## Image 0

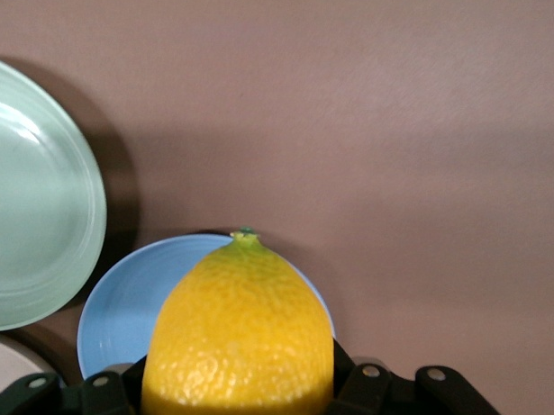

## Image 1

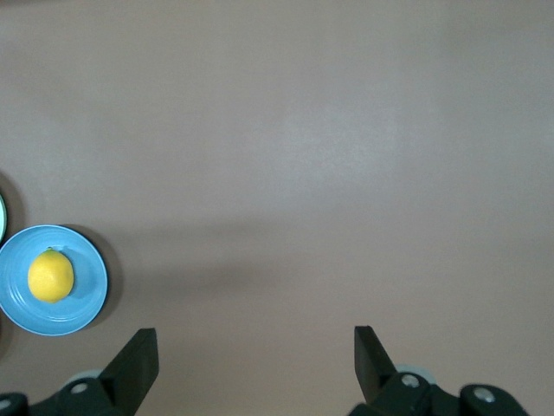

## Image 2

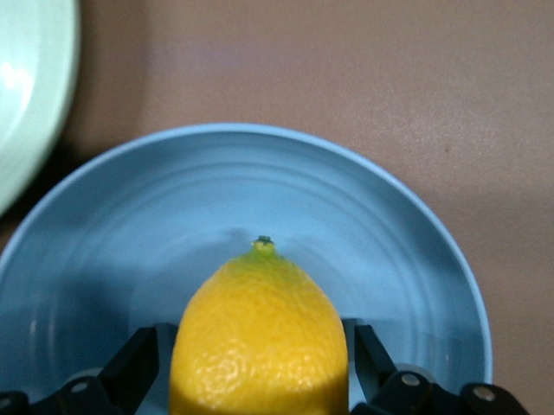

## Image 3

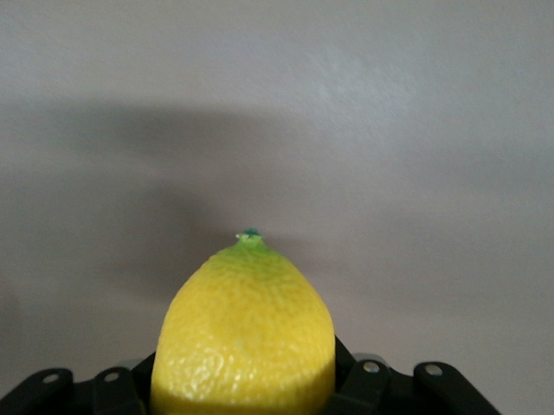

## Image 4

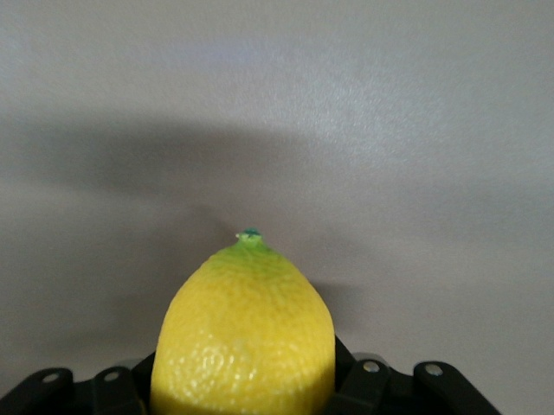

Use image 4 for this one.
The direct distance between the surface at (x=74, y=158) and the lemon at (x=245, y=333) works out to 4.9 inches.
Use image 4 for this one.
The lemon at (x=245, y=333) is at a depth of 3.8 inches.
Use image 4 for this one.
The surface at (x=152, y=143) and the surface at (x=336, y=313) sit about 5.1 inches from each other.
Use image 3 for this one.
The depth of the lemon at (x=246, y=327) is 3.7 inches.
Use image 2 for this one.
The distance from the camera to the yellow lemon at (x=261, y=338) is 3.8 inches.
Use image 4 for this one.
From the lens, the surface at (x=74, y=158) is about 6.3 inches away.
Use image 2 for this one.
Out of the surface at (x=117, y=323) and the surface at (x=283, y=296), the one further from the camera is the surface at (x=117, y=323).
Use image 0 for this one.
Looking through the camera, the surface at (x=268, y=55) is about 9.5 inches away.
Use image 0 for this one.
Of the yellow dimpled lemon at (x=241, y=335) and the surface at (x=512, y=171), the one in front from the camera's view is the yellow dimpled lemon at (x=241, y=335).
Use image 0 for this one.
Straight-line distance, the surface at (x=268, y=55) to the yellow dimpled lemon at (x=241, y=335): 8.1 inches.
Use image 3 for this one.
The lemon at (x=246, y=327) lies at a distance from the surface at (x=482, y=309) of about 10.3 inches.
